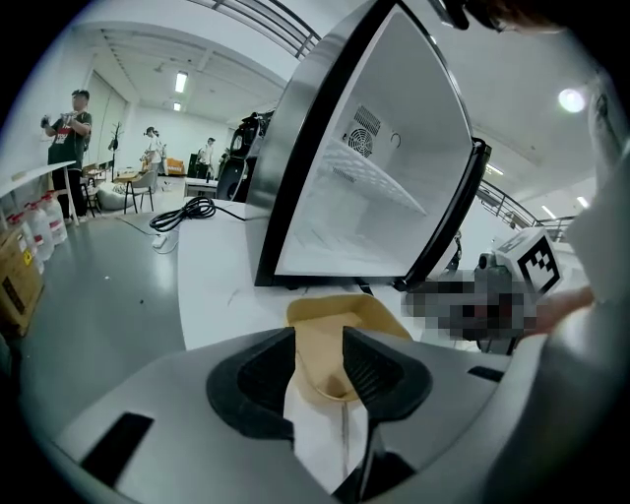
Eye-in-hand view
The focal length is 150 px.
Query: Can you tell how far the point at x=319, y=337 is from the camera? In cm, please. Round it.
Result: 18 centimetres
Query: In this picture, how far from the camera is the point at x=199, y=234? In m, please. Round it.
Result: 0.26 metres
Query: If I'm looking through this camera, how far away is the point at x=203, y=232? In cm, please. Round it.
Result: 27 centimetres
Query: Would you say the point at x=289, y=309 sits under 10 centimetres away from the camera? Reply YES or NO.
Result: NO
